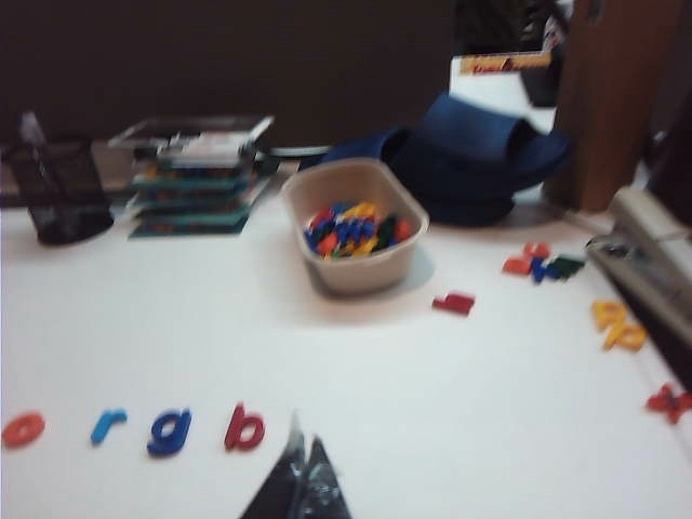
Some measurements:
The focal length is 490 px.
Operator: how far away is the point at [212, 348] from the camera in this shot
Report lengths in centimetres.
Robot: 39.5 cm.
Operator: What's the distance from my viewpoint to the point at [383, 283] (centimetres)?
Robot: 43.4 cm.
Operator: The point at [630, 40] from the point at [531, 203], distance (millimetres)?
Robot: 190 mm.
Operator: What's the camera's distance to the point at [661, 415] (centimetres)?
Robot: 31.2 cm.
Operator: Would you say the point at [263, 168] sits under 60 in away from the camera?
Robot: Yep.
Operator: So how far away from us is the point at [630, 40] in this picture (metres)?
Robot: 0.448 m.
